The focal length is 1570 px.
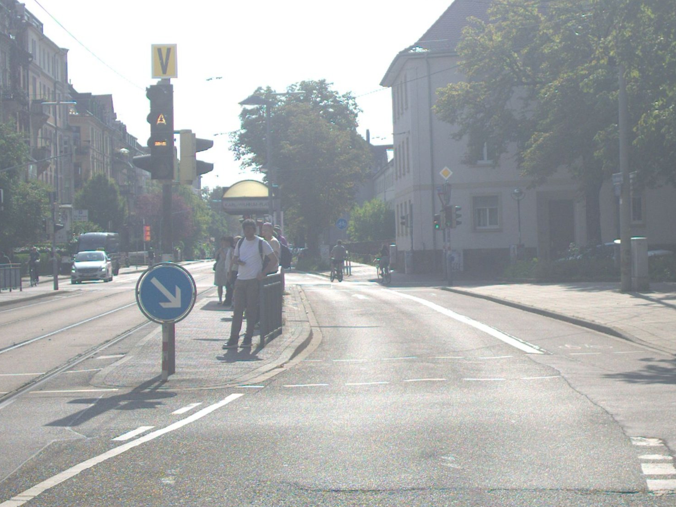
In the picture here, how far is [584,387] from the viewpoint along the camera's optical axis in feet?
53.4

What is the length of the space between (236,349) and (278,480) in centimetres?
1158

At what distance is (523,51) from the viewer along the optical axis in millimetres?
63553

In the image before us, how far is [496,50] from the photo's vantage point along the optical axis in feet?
213

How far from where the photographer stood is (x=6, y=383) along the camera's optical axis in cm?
1743

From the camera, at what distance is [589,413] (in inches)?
544

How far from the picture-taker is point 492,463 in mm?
10702

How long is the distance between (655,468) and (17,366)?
1159 cm

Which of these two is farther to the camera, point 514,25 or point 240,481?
point 514,25

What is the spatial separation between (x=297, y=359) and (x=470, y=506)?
1158 centimetres

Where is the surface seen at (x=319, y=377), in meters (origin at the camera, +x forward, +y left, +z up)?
(17.91, 0.21, -1.41)

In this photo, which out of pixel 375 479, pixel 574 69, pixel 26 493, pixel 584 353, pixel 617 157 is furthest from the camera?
pixel 574 69

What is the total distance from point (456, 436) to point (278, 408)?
2834 millimetres

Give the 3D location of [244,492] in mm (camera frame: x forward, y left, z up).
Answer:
(9540, 569, -1442)

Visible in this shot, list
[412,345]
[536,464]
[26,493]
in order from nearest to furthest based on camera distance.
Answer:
[26,493] → [536,464] → [412,345]

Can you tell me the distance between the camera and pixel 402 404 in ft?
48.5

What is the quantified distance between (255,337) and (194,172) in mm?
4687

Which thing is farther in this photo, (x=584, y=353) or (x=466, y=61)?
(x=466, y=61)

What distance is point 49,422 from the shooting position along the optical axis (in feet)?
44.5

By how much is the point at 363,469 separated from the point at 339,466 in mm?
205

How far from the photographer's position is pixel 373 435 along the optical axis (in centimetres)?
1252

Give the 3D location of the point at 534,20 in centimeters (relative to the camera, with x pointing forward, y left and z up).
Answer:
(6270, -788, 927)
